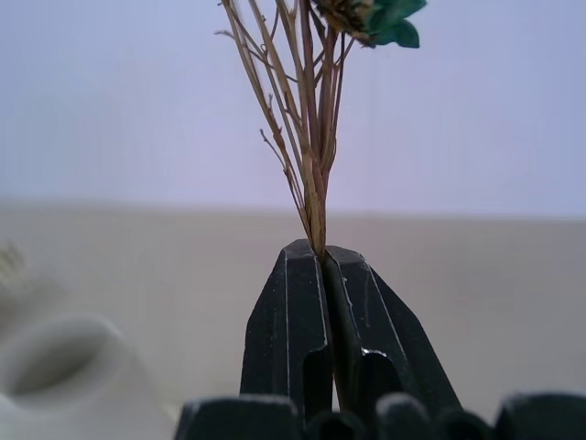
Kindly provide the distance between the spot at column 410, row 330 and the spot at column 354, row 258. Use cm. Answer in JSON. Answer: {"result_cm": 2}
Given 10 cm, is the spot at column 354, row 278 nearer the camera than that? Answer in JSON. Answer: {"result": true}
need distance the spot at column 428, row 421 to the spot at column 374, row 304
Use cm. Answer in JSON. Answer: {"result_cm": 2}
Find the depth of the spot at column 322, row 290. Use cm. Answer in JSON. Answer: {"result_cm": 7}
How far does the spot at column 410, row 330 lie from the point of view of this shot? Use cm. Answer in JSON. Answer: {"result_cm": 6}
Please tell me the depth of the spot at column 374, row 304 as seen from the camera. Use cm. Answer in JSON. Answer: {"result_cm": 7}
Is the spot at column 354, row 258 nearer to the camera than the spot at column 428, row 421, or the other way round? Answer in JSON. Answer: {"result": "spot at column 428, row 421"}
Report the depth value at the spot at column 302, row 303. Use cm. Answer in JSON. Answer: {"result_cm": 7}
